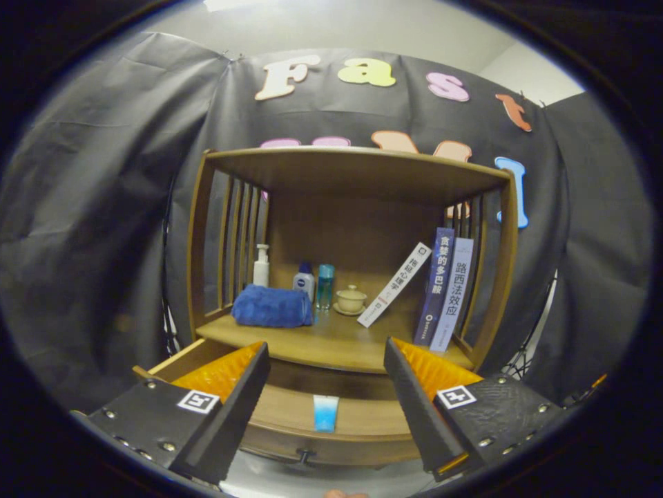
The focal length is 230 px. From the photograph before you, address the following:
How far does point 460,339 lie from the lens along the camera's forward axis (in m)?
0.372

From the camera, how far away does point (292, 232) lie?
2.174 feet

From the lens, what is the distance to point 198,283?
36.6cm

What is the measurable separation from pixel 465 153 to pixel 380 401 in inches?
35.03

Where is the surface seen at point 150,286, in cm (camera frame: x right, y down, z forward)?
(-61.3, 13.8, 57.6)

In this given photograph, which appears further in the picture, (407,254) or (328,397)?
(407,254)

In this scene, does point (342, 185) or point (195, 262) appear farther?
point (342, 185)

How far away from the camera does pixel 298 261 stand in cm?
66.3

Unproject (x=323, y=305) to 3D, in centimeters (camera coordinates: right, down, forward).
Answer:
(-2.1, 17.0, 57.9)

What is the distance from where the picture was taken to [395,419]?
0.889 ft

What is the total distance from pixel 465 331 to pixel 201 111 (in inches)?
46.90

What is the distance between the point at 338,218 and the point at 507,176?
465 mm

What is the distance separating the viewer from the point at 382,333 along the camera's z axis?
0.455 m

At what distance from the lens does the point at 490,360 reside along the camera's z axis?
0.640 m

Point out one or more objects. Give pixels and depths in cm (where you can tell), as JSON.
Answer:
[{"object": "countertop", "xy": [329, 342], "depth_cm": 39.8}, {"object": "lidded cup", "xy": [351, 299], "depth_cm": 53.9}, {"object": "folded blue towel", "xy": [273, 307], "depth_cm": 43.1}, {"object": "pump bottle", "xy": [262, 265], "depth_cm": 58.4}, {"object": "cabinet", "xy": [202, 228], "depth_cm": 36.9}, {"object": "knob", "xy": [306, 455]}]

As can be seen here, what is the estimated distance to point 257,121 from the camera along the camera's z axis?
2.363 feet

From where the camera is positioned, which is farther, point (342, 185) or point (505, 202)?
point (342, 185)

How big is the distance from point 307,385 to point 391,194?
541mm
